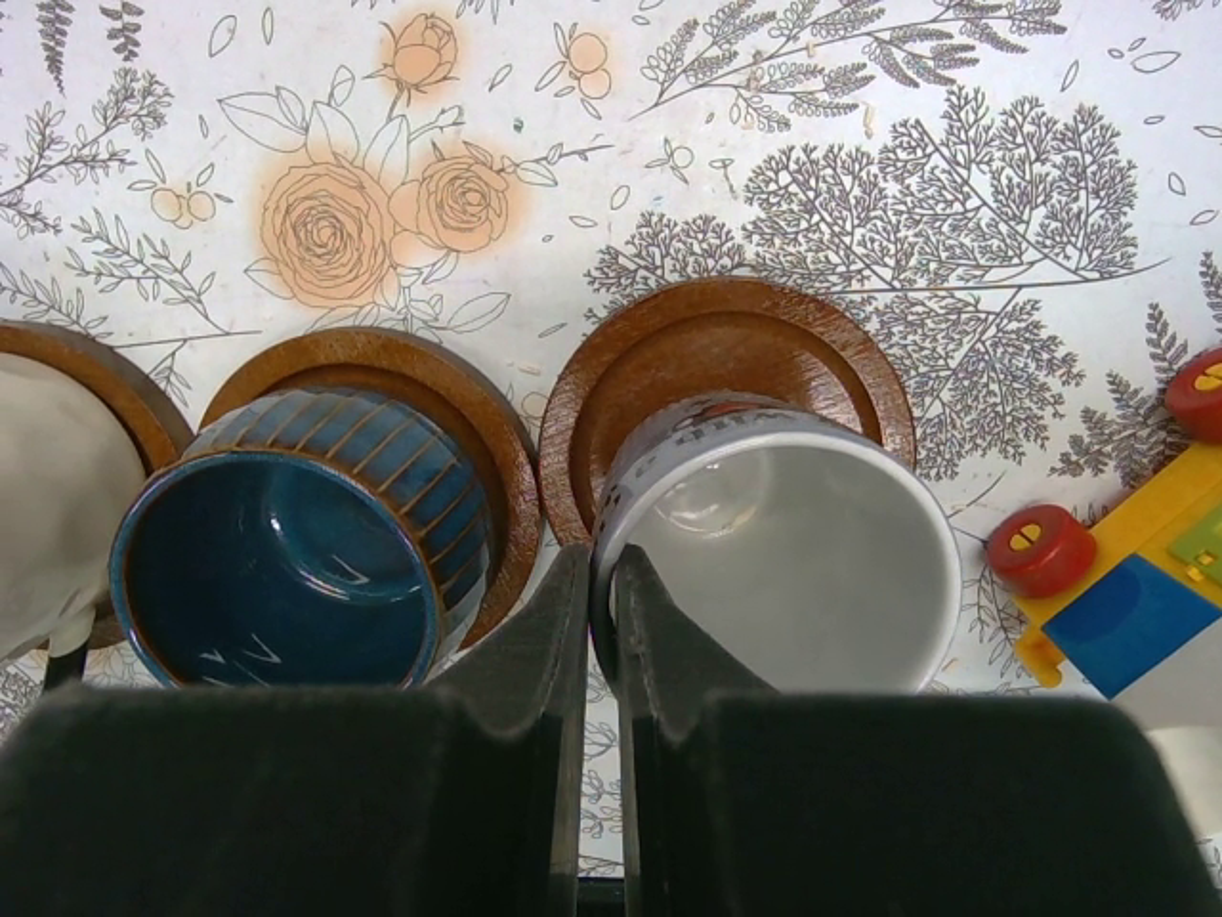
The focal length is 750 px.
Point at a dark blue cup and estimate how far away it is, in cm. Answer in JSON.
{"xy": [312, 549], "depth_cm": 23.1}
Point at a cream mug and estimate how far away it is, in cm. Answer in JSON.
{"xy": [787, 533], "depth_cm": 18.4}
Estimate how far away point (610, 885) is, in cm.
28.3
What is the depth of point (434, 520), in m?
0.17
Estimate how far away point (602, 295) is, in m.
0.22
